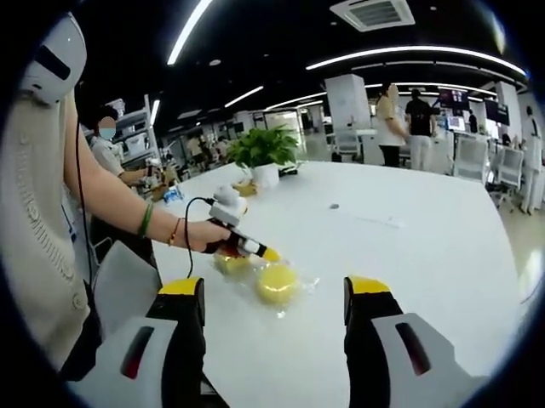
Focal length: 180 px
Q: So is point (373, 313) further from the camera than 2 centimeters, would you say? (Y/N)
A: Y
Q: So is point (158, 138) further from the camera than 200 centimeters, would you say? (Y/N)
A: Y
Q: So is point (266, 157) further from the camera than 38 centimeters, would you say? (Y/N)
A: Y
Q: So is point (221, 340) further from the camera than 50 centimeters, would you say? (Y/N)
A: N
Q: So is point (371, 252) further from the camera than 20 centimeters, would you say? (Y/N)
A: Y
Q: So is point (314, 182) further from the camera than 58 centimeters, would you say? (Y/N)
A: Y
